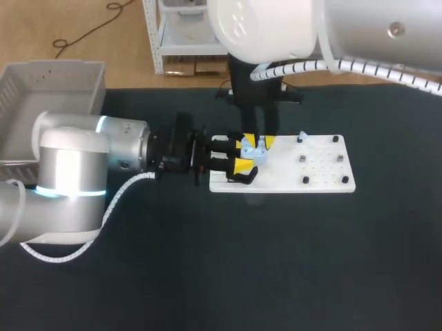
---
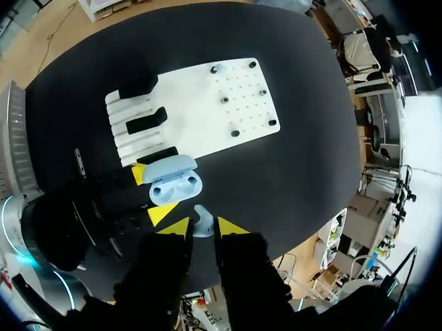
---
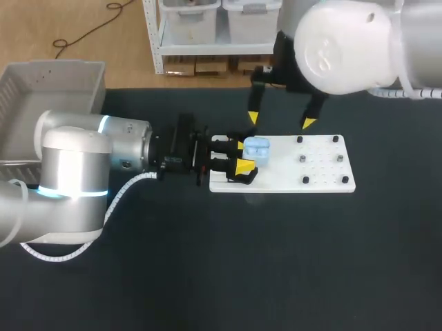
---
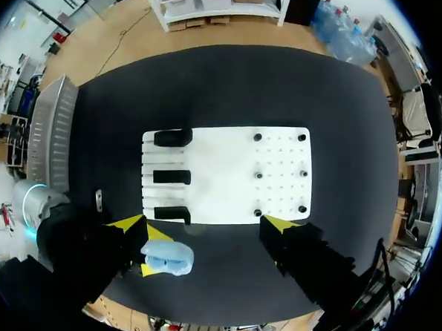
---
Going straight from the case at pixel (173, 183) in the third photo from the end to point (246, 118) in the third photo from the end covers 189 mm.
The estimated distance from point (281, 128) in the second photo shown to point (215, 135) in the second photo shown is 141 mm.
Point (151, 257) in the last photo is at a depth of 127 mm.
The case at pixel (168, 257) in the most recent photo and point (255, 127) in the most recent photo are 219 mm apart.
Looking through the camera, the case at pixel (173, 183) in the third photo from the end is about 134 mm away.
